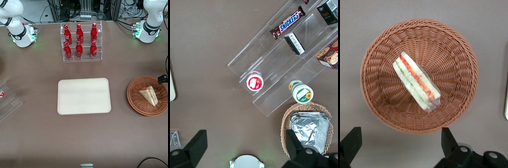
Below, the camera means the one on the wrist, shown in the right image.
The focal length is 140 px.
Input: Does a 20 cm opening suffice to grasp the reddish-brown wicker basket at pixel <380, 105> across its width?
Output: no
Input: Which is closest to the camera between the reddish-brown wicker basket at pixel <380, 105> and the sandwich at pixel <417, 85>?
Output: the sandwich
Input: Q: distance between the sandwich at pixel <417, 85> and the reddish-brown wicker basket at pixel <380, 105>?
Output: approximately 14.1 cm
